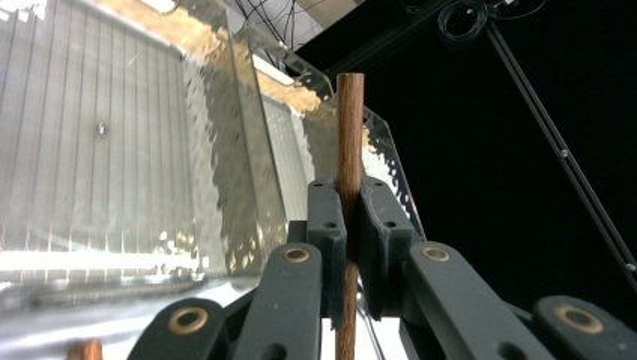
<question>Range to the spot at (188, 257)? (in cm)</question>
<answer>26.2 cm</answer>
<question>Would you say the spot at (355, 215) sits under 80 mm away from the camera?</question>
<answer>no</answer>
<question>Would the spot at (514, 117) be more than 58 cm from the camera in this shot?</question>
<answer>yes</answer>
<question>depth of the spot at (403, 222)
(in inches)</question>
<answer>3.1 in</answer>
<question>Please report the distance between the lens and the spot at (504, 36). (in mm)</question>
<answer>1233 mm</answer>
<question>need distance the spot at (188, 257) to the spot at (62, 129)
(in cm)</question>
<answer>12.8 cm</answer>
